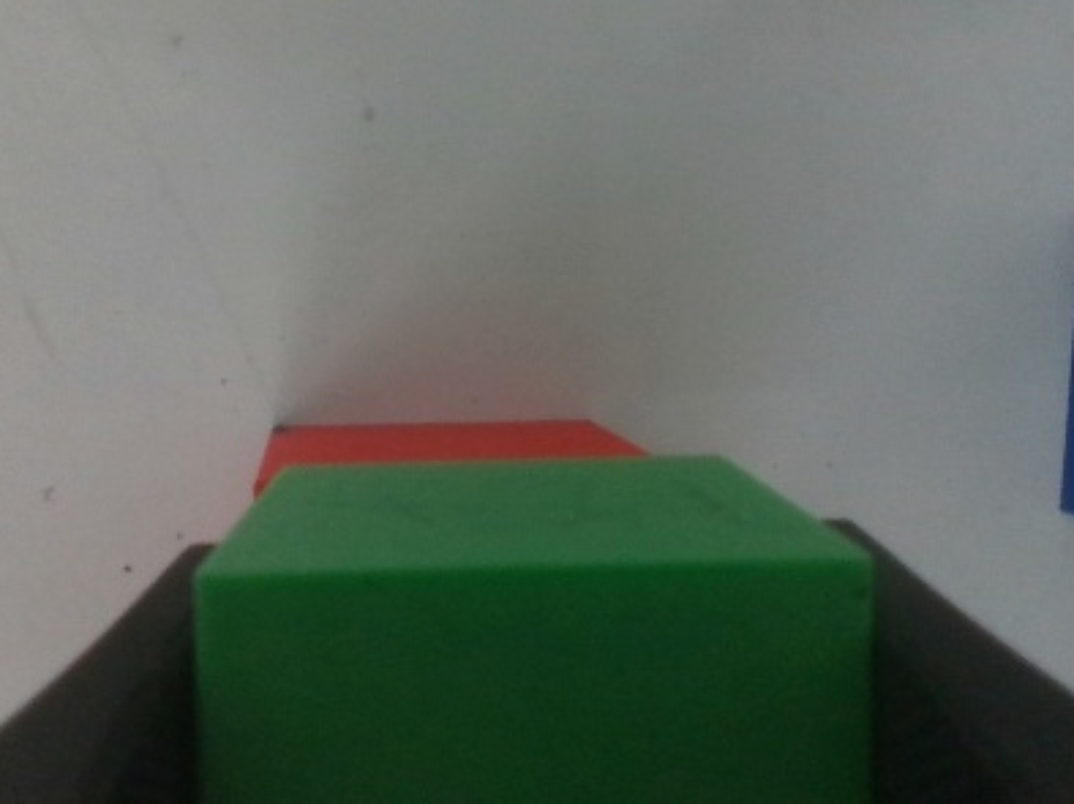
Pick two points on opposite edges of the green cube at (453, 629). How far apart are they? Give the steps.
Actual size ~ 5.1 cm
Opposite edges: (194, 629), (873, 629)
Size in the image = 873 - 194 = 679 px
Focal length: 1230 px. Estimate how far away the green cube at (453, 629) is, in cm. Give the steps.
Distance = focal length * actual size / size in the image = 1230 * 5.1 / 679 = 9.2 cm
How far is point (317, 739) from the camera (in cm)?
8.9
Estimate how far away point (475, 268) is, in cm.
18.7
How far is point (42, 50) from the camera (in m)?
0.18
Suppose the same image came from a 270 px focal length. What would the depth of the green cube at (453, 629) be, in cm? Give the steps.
Distance = focal length * actual size / size in the image = 270 * 5.1 / 679 = 2.0 cm
